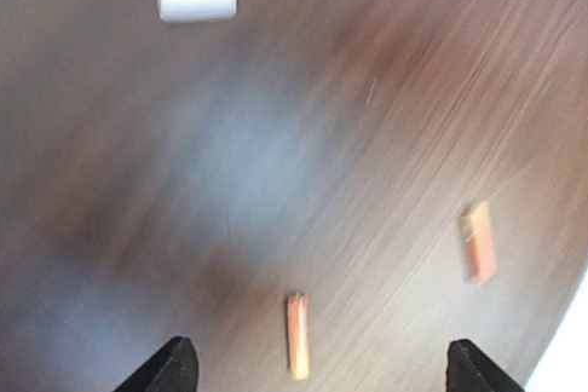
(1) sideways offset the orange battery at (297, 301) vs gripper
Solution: Left by 1.2 centimetres
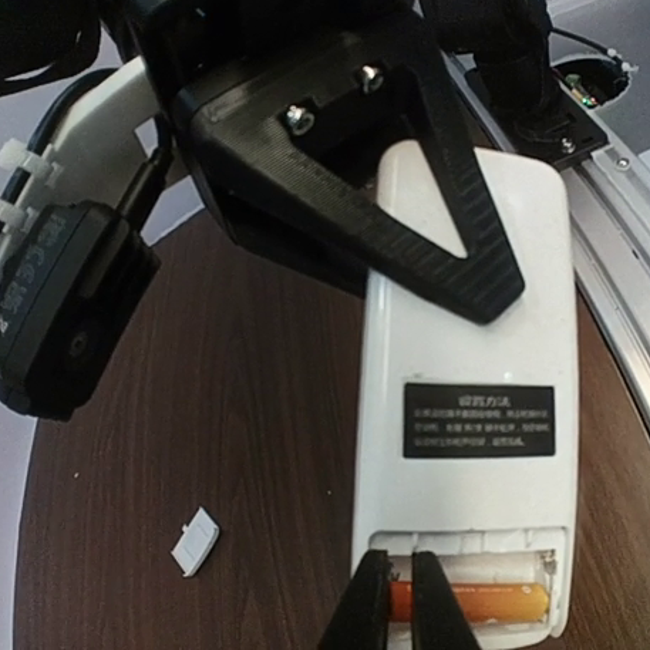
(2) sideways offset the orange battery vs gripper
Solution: Right by 2.4 centimetres
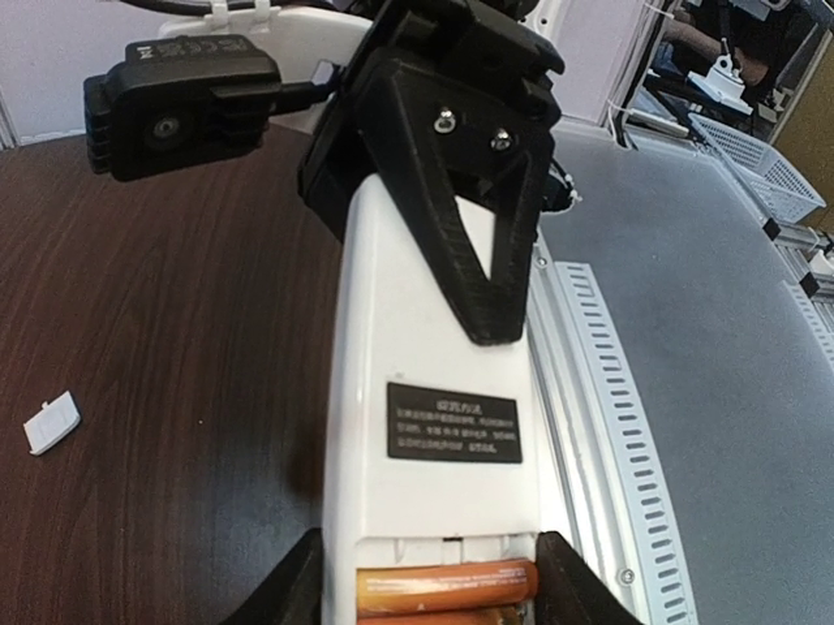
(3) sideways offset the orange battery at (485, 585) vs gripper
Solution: Right by 1.1 centimetres
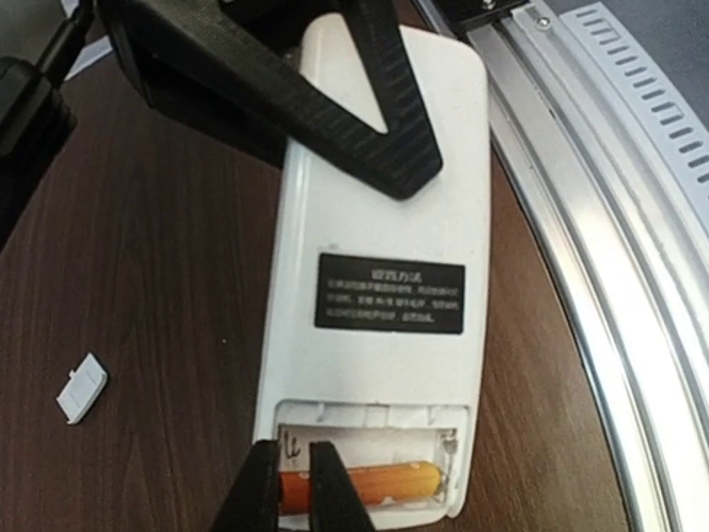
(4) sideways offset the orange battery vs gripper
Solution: Right by 2.5 centimetres
